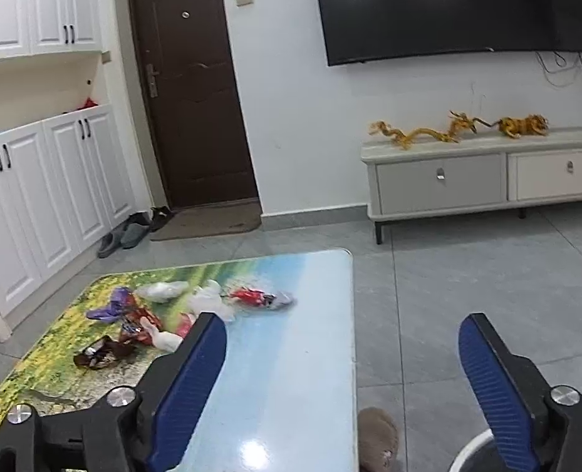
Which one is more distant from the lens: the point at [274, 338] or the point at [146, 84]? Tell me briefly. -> The point at [146, 84] lies farther out.
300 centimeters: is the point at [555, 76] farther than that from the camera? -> no
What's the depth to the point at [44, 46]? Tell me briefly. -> Somewhere near 177 centimeters.
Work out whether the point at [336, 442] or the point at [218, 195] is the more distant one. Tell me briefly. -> The point at [218, 195] is more distant.
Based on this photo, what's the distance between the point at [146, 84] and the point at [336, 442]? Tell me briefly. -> Around 285 centimeters, point to point.
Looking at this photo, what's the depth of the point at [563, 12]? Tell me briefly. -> I'd estimate 128 centimeters.
